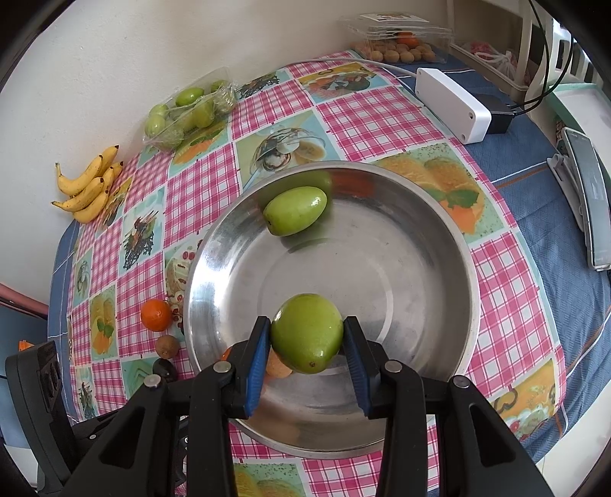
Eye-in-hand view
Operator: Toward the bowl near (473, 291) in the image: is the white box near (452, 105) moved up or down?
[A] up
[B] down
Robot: [B]
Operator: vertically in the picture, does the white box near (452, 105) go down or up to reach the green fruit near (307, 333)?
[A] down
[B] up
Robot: [A]
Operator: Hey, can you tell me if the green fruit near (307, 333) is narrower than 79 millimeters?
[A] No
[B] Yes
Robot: [B]
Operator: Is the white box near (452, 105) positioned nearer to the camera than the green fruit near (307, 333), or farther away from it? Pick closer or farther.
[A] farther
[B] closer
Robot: [A]
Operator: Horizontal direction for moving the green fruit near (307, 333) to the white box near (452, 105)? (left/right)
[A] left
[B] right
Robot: [B]
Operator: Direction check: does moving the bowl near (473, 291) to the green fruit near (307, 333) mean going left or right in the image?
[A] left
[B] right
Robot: [A]
